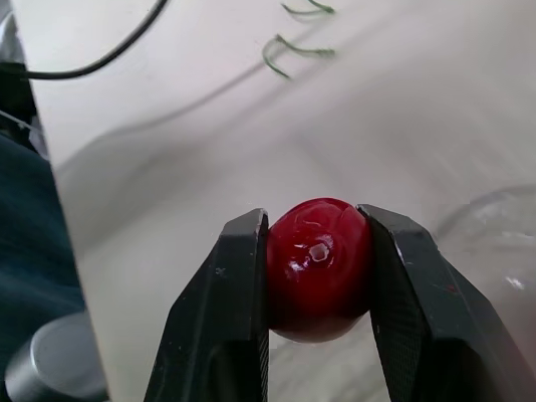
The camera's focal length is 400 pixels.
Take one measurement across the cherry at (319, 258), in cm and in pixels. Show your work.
Actual size ≈ 3.0 cm
Endpoints: (319, 198), (319, 341)
Size in the image = 341 - 198 = 143 px
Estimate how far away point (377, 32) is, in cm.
26.4
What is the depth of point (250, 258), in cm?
7.2
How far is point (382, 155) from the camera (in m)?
0.22
